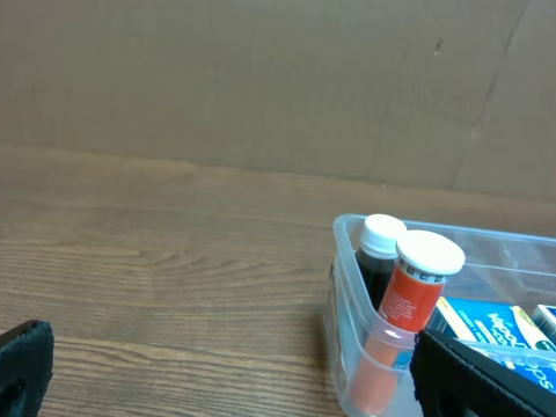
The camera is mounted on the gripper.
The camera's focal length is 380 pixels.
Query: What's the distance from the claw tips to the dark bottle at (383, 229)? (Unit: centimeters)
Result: 20.0
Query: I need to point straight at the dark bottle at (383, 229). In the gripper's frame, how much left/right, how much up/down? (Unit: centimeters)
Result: right by 10.7 / down by 5.6
